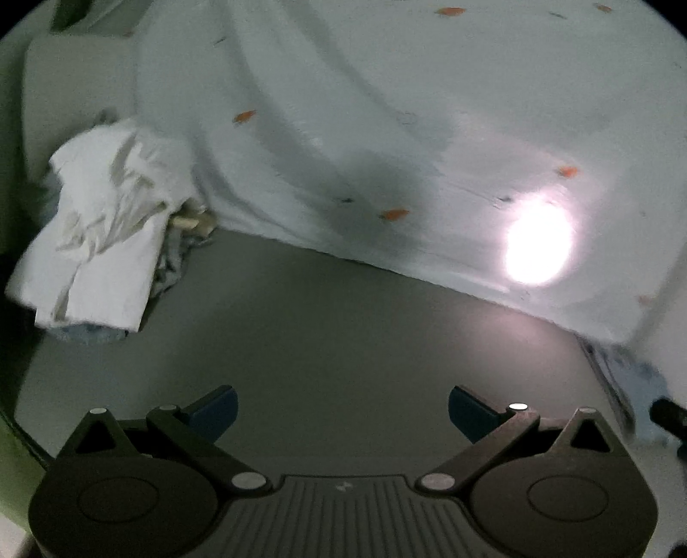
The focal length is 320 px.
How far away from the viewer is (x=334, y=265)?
2.805 feet

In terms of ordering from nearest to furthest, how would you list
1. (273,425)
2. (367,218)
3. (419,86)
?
(273,425) < (419,86) < (367,218)

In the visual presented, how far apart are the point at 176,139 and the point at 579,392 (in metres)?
1.30

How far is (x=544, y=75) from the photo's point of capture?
0.54 metres

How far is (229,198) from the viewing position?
873 mm

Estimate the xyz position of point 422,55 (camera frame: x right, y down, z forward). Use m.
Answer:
(0.191, -0.664, 0.594)

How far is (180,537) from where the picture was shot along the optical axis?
0.140ft

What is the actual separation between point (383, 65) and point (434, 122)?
201 millimetres

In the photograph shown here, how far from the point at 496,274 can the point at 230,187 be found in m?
0.80

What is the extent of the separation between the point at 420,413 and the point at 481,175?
610mm

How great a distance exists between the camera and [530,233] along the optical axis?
0.75m

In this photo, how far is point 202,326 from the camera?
563 millimetres

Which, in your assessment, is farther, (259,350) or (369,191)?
(369,191)

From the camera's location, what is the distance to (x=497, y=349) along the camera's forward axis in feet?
2.27

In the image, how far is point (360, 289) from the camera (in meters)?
0.78

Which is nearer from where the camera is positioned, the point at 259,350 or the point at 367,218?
the point at 259,350

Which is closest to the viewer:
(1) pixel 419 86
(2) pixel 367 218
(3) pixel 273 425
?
(3) pixel 273 425

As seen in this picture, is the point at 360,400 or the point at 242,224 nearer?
the point at 360,400

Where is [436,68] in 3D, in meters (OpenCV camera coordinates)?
(0.224, -0.630, 0.607)

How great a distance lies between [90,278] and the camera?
0.45m

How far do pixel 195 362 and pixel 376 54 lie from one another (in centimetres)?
81.7

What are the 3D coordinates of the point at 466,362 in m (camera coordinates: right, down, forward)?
(0.250, 0.084, 0.638)

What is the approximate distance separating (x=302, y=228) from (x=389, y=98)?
431mm
